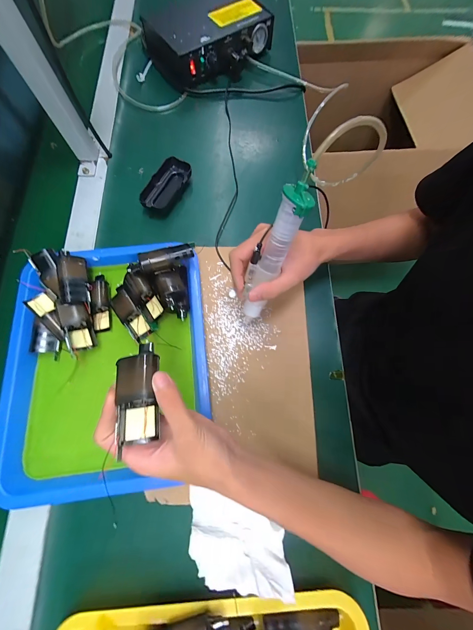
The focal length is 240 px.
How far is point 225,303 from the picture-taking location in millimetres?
385

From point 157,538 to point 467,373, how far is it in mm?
470

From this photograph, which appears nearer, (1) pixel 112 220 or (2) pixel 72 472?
(2) pixel 72 472

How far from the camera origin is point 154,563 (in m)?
0.304

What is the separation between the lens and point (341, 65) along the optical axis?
2.626ft

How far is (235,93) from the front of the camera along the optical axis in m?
0.525

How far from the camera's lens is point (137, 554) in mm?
308

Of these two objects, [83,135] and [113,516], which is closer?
[113,516]

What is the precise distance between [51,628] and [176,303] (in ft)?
1.286

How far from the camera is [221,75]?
52.3cm

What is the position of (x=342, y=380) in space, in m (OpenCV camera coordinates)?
(0.156, 0.097, 0.357)

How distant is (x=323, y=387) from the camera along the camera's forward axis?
1.155 feet

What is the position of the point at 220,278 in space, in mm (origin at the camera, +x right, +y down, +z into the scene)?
(-26, -60, 398)

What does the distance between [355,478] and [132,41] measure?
0.988m

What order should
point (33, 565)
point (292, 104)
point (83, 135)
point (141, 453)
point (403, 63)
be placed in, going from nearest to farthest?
point (141, 453) < point (33, 565) < point (83, 135) < point (292, 104) < point (403, 63)

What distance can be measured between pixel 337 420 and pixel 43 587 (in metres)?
0.414

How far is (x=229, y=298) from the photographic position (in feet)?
1.268

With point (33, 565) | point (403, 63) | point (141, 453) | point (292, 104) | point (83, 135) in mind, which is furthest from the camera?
point (403, 63)

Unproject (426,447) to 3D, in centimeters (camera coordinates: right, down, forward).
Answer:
(25.0, 17.5, 31.9)

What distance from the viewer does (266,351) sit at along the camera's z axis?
0.362 m

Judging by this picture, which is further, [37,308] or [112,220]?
[112,220]

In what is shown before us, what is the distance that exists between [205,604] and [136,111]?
0.810 metres

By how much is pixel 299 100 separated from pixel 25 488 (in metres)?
0.826
